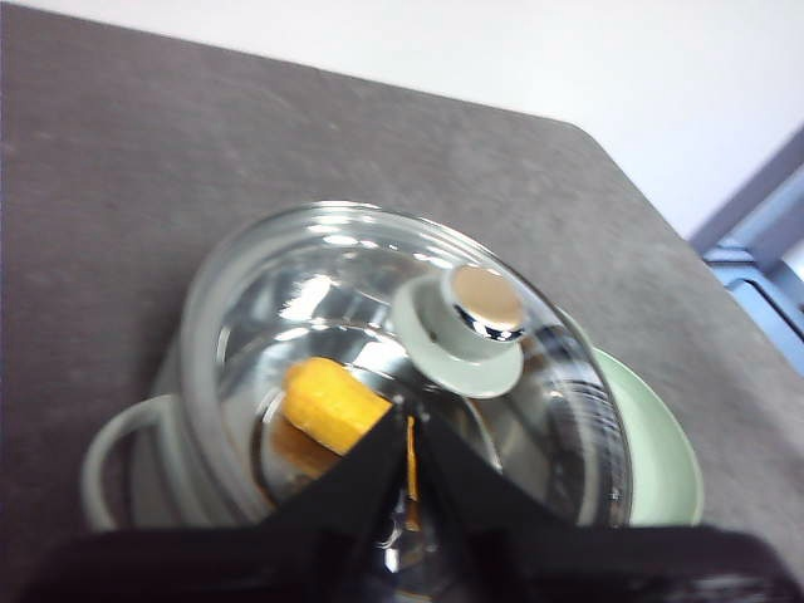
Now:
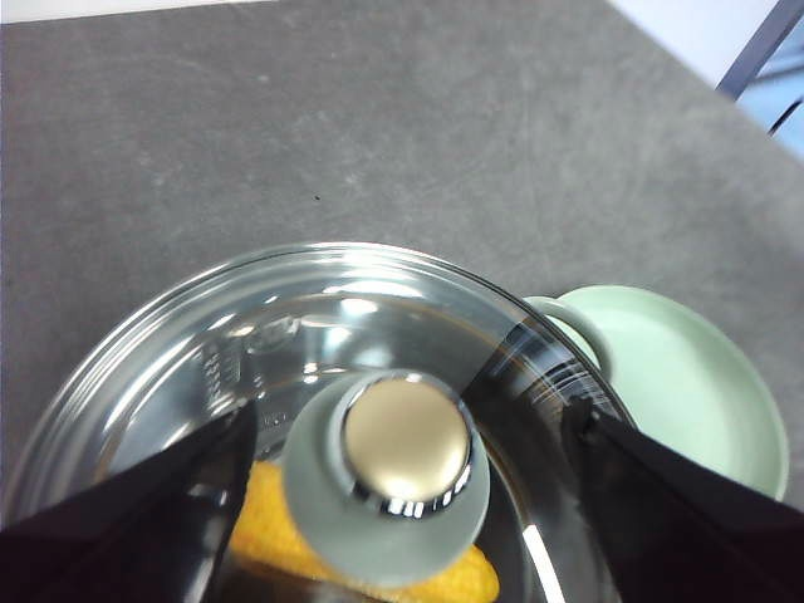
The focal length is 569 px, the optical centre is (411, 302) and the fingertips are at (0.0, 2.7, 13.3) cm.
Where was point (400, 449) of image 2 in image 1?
[482, 302]
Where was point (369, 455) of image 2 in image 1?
[464, 299]
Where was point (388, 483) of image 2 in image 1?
[474, 314]
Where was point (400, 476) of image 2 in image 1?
[480, 315]
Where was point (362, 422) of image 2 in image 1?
[462, 283]
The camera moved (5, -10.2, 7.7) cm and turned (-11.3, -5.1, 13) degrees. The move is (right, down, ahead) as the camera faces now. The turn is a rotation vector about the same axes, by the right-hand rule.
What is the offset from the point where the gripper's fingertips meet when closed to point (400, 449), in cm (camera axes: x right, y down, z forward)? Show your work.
In image 1: (482, 302)
Lens distortion: small
Corrected for the turn = (482, 302) rotated by (11.3, 5.1, -13) degrees = (521, 166)
Parallax in y = 166 − 449 = -283 px
Pixels from centre = 166 − 302 = -136 px
Depth = (focal length × move down − pixels from centre × move ahead) ÷ parallax = (569 × (-10.2) − (-136) × 7.7) ÷ (-283) = (-5803.8 − (-1047.2)) ÷ (-283) = -4756.6 ÷ (-283) = 16.8 cm
Right of the camera = (x − centre x) × depth ÷ focal length = (400 − 411) × 16.8 ÷ 569 = -0.3 cm
Down from the camera = (y − centre y) × depth ÷ focal length = (449 − 302) × 16.8 ÷ 569 = 4.3 cm
Offset = (right, down, depth) − fingertips = (-0.3, 4.3, 16.8) − (0.0, 2.7, 13.3) = (-0.3, 1.6, 3.5) cm
If I closed now, would that point be between the fingertips? no
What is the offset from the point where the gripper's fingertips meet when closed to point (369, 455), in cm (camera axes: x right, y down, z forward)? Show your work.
In image 1: (464, 299)
Lens distortion: small
Corrected for the turn = (464, 299) rotated by (11.3, 5.1, -13) degrees = (502, 167)
Parallax in y = 167 − 455 = -288 px
Pixels from centre = 167 − 302 = -135 px
Depth = (focal length × move down − pixels from centre × move ahead) ÷ parallax = (569 × (-10.2) − (-135) × 7.7) ÷ (-288) = (-5803.8 − (-1039.5)) ÷ (-288) = -4764.3 ÷ (-288) = 16.5 cm
Right of the camera = (x − centre x) × depth ÷ focal length = (369 − 411) × 16.5 ÷ 569 = -1.2 cm
Down from the camera = (y − centre y) × depth ÷ focal length = (455 − 302) × 16.5 ÷ 569 = 4.4 cm
Offset = (right, down, depth) − fingertips = (-1.2, 4.4, 16.5) − (0.0, 2.7, 13.3) = (-1.2, 1.7, 3.2) cm
If I closed now, would that point be between the fingertips? no
